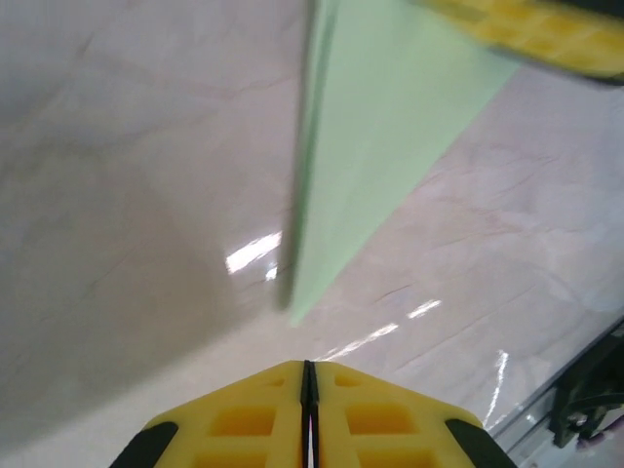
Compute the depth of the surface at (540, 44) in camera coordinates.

4.1in

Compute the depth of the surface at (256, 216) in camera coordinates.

4.0in

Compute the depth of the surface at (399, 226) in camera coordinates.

5.2in

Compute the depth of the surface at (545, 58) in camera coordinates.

4.4in

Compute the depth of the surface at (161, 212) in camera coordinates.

3.4in

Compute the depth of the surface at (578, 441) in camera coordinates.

13.5in

